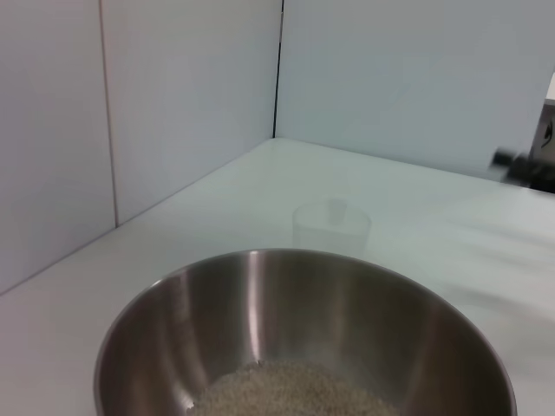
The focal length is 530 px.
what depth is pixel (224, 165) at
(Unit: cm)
78.1 cm
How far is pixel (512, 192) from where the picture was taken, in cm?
74.7 cm
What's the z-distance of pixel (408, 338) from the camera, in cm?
35.8 cm
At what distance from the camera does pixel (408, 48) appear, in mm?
766 mm
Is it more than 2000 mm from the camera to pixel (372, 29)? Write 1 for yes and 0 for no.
0
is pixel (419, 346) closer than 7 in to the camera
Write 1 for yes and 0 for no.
0
